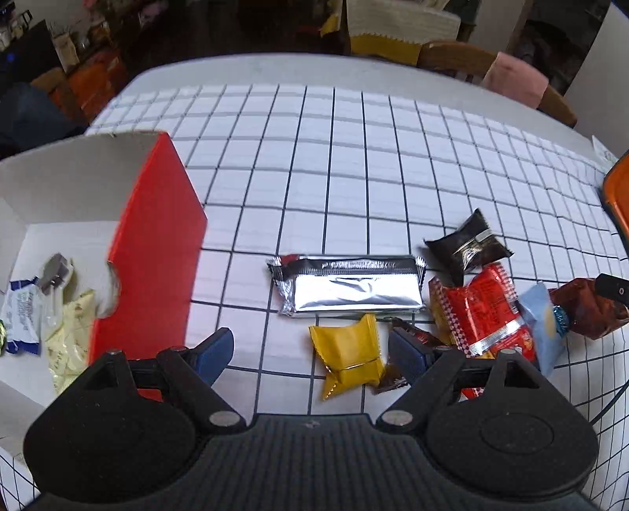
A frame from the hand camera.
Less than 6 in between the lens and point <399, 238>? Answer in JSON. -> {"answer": false}
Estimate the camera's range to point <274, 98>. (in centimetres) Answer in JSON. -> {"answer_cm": 34.4}
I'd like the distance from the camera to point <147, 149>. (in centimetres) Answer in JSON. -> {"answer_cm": 17.2}
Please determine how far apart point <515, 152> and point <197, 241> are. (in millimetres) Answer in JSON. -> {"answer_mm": 433}
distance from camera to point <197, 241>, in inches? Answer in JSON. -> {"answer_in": 9.2}
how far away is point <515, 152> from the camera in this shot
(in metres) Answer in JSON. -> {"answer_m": 0.334}
